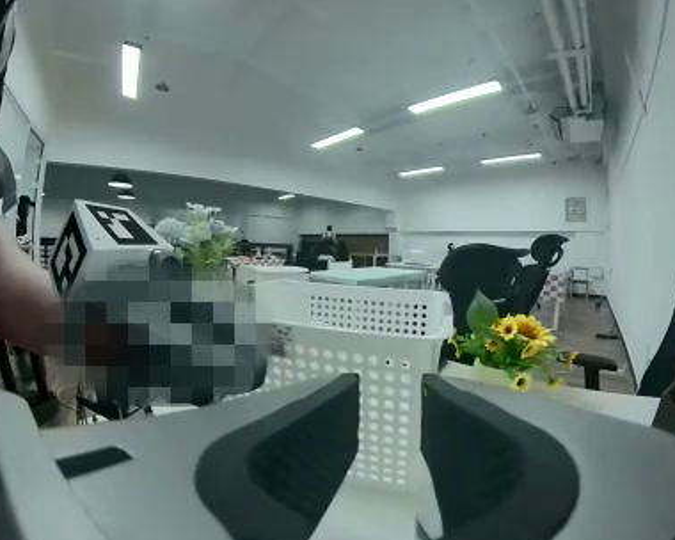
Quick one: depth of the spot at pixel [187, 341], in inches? 6.2 in
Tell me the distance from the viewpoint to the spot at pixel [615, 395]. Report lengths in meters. 0.360 m
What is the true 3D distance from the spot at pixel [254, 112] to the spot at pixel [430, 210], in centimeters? 426.7 cm
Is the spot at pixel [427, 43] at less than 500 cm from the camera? yes
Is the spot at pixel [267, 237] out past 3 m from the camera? yes
